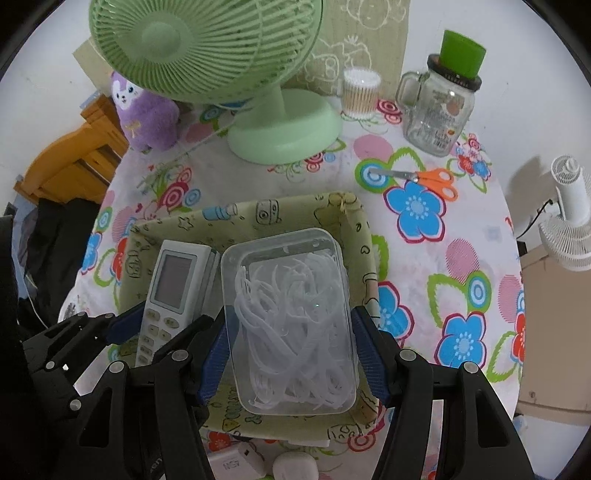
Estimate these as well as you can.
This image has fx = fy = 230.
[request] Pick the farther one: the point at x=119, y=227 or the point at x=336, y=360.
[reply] The point at x=119, y=227
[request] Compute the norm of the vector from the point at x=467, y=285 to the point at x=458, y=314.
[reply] ~3.6 centimetres
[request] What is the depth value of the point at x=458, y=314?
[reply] ~19.9 centimetres
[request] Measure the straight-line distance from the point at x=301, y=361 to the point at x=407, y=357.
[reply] ~4.7 centimetres
